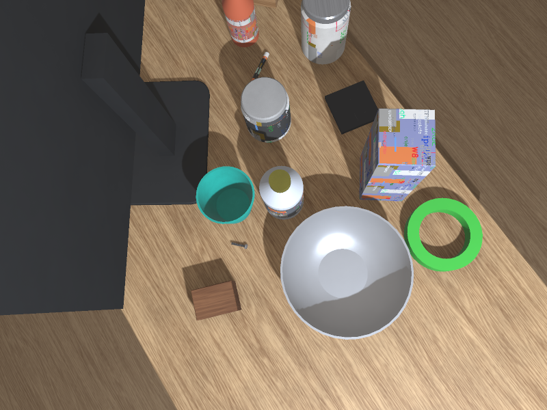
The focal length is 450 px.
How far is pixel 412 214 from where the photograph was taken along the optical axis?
68.8cm

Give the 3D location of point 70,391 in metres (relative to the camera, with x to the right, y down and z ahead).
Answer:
(-0.659, 0.608, 1.454)

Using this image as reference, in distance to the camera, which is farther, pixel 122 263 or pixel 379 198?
pixel 379 198

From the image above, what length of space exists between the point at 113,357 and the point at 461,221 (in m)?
1.218

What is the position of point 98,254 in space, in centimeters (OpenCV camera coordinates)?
(-20.7, 5.9, 52.9)

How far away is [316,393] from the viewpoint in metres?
0.668

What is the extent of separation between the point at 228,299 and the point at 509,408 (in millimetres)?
434

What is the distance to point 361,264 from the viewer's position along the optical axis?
0.698 meters

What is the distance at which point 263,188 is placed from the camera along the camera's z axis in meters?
0.636

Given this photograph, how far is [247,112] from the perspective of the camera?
2.175 ft

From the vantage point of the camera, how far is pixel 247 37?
2.518ft

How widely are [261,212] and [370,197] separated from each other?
0.176 meters

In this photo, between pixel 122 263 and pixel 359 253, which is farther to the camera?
pixel 359 253

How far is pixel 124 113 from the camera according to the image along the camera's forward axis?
581mm

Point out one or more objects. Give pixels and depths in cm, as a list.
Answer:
- bowl [347, 272]: 69.7 cm
- block [215, 300]: 66.4 cm
- box [397, 154]: 53.4 cm

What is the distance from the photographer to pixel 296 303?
2.136 feet

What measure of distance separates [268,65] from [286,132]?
0.134 meters
